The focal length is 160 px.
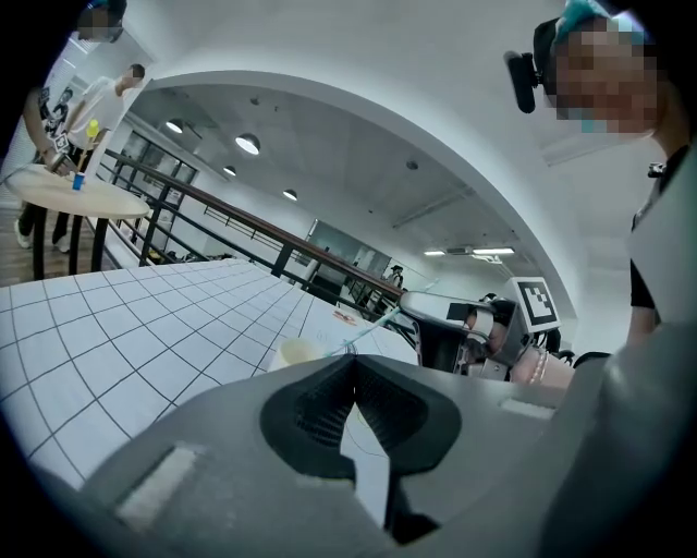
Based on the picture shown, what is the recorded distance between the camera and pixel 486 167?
1.001 meters

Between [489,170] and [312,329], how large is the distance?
5.793ft

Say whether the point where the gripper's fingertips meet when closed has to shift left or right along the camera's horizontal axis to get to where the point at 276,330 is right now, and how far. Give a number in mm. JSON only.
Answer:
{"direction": "left", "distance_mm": 195}

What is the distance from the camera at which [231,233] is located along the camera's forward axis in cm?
585.3

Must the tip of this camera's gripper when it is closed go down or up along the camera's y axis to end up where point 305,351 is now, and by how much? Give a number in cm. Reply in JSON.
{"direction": "down", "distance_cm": 6.1}

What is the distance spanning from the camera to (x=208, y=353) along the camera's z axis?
0.669 ft

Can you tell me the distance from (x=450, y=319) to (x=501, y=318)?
0.066m

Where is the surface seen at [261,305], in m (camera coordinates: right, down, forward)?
(-0.269, 0.090, 0.461)

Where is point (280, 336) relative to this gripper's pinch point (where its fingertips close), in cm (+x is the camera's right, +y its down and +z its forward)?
(-17.9, 9.4, 26.3)

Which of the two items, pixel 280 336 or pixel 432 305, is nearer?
pixel 432 305

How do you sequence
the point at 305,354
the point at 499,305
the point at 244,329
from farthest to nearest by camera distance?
1. the point at 244,329
2. the point at 305,354
3. the point at 499,305

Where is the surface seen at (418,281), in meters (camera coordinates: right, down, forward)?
(2.472, 0.201, 5.689)

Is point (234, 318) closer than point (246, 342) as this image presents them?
No

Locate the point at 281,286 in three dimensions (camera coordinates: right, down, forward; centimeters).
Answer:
(-31.6, 4.6, 72.3)

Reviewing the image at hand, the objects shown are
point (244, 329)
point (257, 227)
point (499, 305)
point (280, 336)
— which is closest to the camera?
point (499, 305)

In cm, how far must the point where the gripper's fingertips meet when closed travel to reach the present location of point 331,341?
40.5

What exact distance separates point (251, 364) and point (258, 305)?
0.239 m

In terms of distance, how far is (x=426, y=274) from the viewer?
18.654 ft

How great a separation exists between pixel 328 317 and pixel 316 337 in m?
0.196

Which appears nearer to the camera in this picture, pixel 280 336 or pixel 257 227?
pixel 280 336

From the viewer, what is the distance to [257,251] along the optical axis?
6082mm

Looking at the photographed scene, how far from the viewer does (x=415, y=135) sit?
0.995m

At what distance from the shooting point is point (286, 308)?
53.4cm

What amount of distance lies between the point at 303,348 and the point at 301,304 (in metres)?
0.424

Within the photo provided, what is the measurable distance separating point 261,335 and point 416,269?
5919mm

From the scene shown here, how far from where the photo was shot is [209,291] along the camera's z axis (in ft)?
1.178

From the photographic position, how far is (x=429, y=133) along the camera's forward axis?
91.8 centimetres
